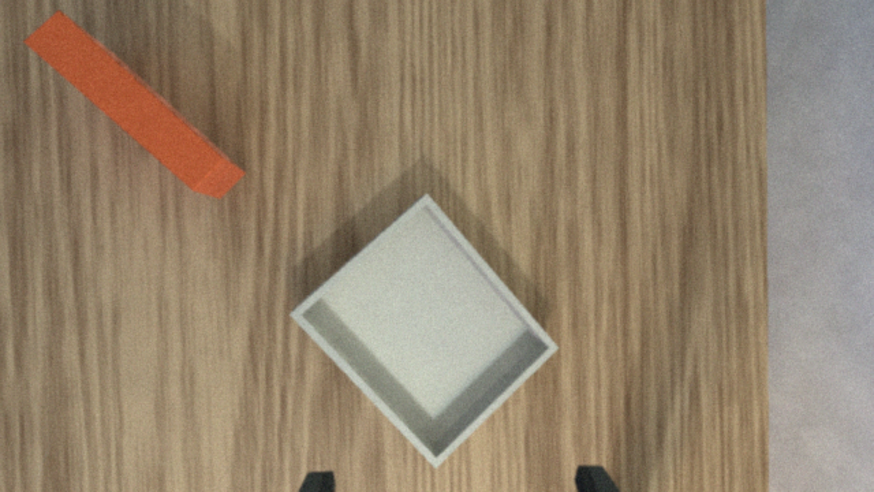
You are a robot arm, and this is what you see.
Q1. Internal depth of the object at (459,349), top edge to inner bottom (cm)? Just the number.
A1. 2.4

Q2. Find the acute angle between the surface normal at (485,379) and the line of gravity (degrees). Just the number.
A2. 1

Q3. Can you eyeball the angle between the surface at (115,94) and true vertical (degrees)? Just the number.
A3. 90

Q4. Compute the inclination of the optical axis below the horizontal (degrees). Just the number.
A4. 79

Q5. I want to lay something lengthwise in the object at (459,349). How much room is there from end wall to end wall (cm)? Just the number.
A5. 15.9

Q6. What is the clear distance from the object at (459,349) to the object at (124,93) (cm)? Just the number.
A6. 10.3

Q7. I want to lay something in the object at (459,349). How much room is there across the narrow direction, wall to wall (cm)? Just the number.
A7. 12.9

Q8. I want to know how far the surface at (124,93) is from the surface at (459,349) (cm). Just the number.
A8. 30.5

